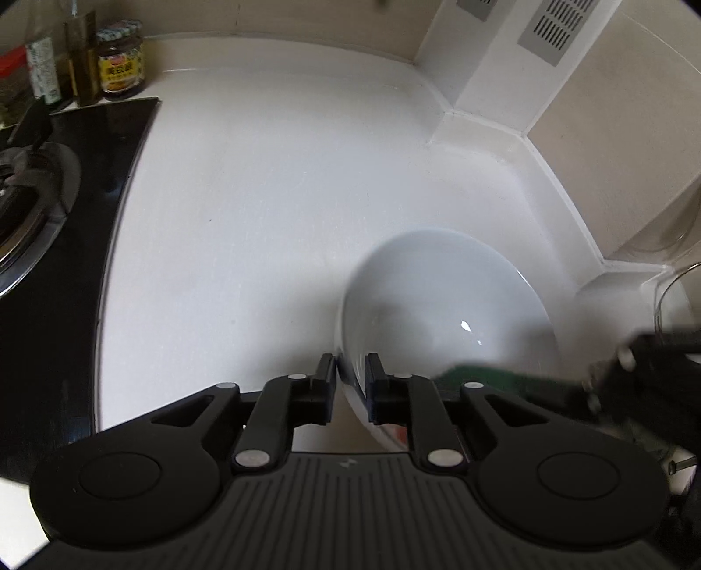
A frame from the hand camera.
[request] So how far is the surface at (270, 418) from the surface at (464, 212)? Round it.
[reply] Straight line: 33 cm.
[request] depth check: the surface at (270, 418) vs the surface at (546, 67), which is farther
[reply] The surface at (546, 67).
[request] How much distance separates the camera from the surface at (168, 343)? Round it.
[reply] About 20 cm.
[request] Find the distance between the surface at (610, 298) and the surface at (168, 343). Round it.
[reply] Close to 52 cm.
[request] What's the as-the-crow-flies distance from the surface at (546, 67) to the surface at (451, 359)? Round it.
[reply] 40 cm
